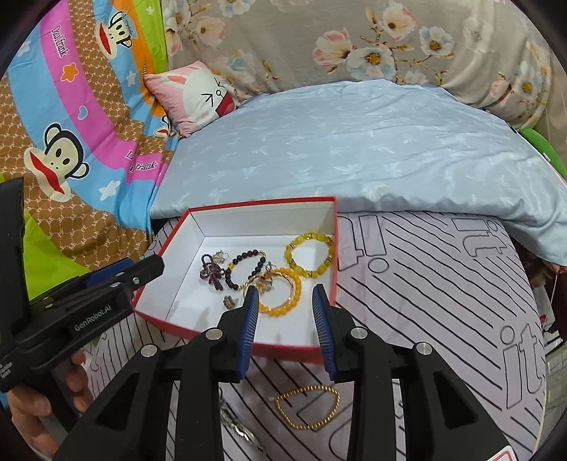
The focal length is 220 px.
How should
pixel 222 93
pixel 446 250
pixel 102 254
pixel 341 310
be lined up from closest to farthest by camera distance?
pixel 341 310 → pixel 446 250 → pixel 102 254 → pixel 222 93

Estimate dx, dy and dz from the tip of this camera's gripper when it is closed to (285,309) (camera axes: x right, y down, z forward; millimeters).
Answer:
(0, 44, 111)

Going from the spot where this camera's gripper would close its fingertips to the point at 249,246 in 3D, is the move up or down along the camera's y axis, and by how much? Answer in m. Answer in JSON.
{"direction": "up", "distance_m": 0.024}

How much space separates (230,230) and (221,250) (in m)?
0.036

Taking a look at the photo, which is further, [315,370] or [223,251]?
[223,251]

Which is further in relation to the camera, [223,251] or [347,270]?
[223,251]

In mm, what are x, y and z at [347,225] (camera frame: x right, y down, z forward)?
(92, -20, 313)

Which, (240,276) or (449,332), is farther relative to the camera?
(240,276)

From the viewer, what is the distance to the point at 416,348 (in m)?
0.064

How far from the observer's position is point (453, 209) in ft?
0.873

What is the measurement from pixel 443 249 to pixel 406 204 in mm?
87

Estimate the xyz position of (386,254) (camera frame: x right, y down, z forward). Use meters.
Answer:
(0.131, 0.020, 0.261)

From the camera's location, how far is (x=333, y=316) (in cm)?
9.0

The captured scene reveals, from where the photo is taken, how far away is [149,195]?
17.05 inches

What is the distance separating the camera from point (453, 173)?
29.6 centimetres

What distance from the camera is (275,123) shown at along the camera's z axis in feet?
1.952

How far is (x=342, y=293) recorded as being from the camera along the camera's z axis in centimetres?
24.2

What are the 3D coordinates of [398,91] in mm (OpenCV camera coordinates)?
(466, -603, 660)

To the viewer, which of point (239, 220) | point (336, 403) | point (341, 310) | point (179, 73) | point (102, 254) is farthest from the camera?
point (179, 73)

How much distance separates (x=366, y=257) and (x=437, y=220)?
0.461 feet

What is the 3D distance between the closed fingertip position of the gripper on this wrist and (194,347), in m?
0.070

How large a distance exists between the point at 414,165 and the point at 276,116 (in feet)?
1.619

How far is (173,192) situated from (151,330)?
0.990ft

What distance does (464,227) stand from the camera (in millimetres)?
254

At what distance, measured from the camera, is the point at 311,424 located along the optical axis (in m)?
0.150

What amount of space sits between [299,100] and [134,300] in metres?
0.855

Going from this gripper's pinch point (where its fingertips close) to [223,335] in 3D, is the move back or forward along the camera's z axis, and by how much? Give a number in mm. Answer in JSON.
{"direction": "back", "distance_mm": 53}
